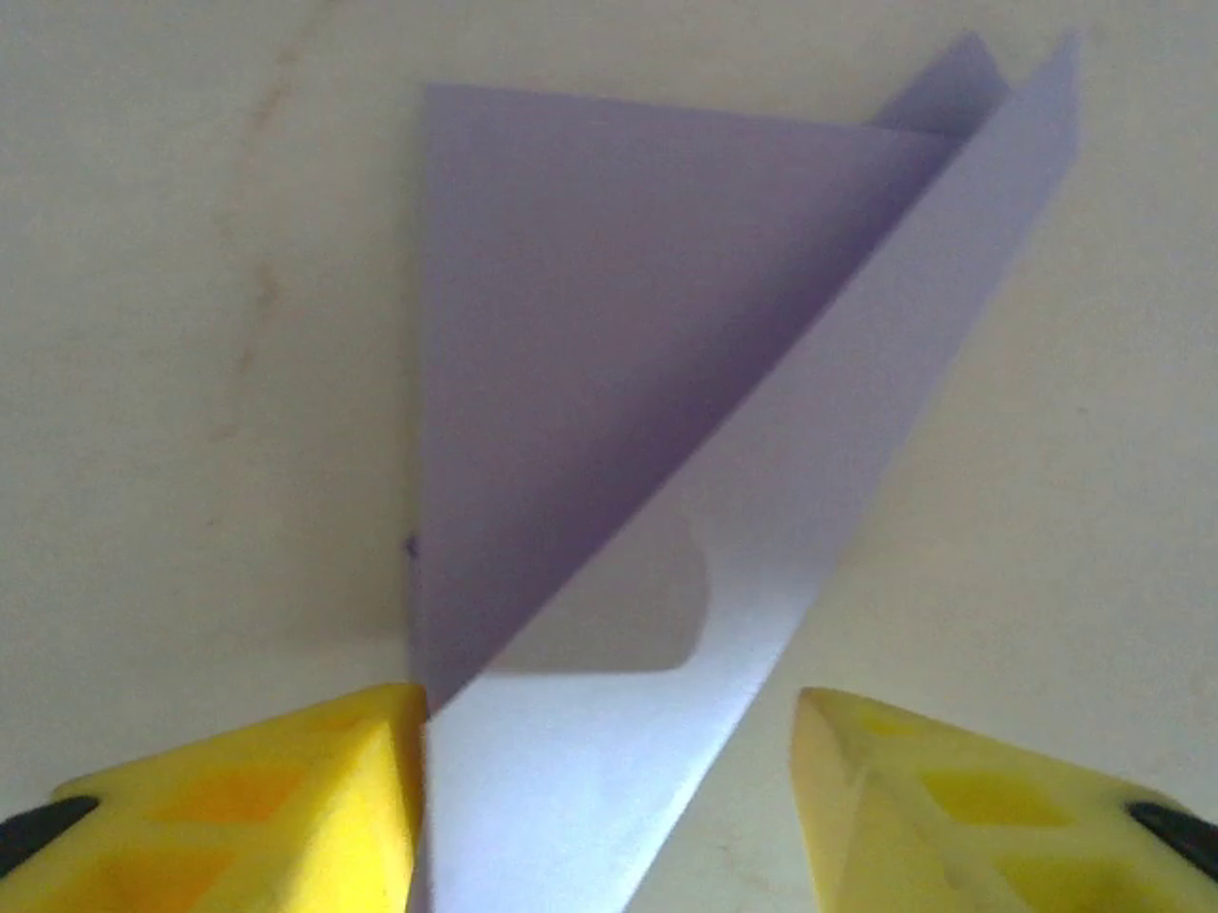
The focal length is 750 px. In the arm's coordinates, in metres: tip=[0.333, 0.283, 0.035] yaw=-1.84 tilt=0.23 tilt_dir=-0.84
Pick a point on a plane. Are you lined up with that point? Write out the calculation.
Plane: pixel (628, 440)
Spot straight below the gripper: (604, 670)
Offset right in the image ≈ 0.004 m
Offset up in the image ≈ 0.032 m
Image right, in the arm's axes = (cos(yaw), sin(yaw)) = (cos(-1.84), sin(-1.84)) = (-0.266, -0.964)
Image up, in the arm's axes = (-sin(yaw), cos(yaw)) = (0.964, -0.266)
Move = offset right × image right + offset up × image up = 0.004 × (-0.266, -0.964) + 0.032 × (0.964, -0.266) = (0.030, -0.012) m
Goal = tip + move = (0.333, 0.283) + (0.030, -0.012) = (0.363, 0.271) m
Distance to move = √(0.030² + (-0.012)²) = 0.032 m
Lined up (within 0.02 m)? 0.032 ≥ 0.02, so no
